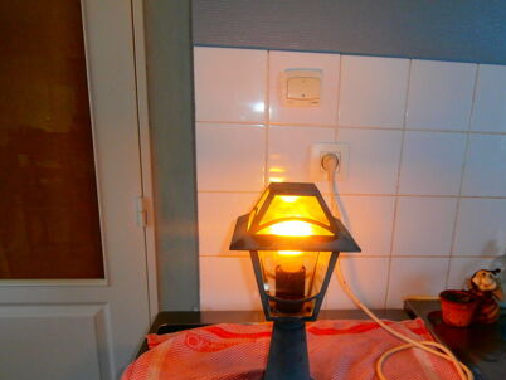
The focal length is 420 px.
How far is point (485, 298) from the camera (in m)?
0.920
